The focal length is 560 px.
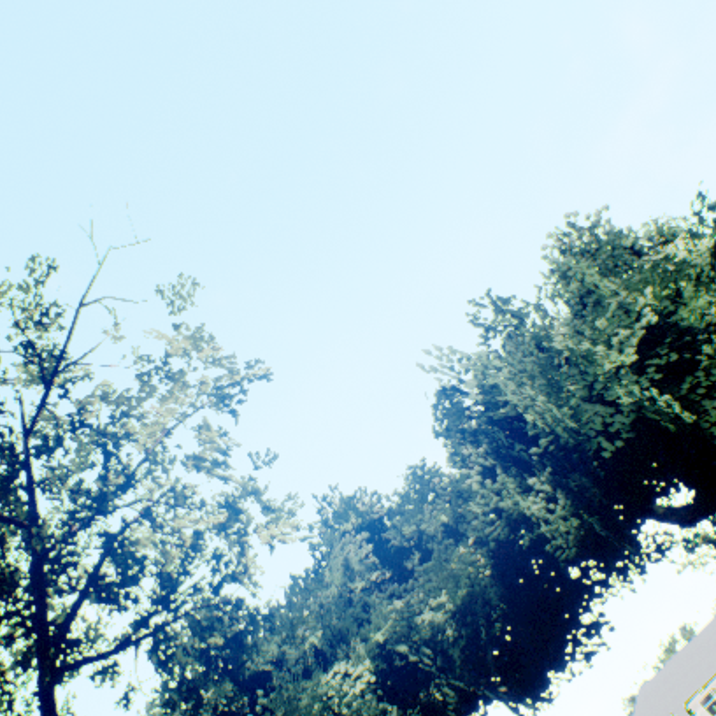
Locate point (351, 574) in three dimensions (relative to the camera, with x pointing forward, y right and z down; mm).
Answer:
(37748, -455, 15087)

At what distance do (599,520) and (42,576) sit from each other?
2250cm

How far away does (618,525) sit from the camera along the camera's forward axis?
81.4 feet

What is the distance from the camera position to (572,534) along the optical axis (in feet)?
81.2

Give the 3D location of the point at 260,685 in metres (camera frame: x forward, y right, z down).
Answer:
(33.57, -6.13, 20.69)

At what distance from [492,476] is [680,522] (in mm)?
9450

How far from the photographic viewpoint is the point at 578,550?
24.8 metres

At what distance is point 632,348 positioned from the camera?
2122 cm

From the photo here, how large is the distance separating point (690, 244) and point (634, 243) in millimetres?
8698

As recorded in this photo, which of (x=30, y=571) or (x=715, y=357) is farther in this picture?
(x=715, y=357)

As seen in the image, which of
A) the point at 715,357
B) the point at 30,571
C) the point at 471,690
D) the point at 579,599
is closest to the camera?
the point at 30,571

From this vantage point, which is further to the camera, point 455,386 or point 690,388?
point 455,386

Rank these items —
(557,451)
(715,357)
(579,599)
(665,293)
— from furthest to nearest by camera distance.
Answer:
(579,599) → (557,451) → (665,293) → (715,357)

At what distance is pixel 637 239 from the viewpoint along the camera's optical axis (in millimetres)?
35959

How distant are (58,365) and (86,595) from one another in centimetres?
638

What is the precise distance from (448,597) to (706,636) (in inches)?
2021

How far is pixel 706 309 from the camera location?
912 inches

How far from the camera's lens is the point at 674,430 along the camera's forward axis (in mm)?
20504

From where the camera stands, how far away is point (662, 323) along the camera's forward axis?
907 inches

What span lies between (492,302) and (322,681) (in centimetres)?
2478

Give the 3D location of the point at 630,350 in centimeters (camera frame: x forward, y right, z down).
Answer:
(2128, 996, -17)

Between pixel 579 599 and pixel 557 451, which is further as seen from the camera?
pixel 579 599

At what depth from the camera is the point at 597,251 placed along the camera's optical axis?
120ft
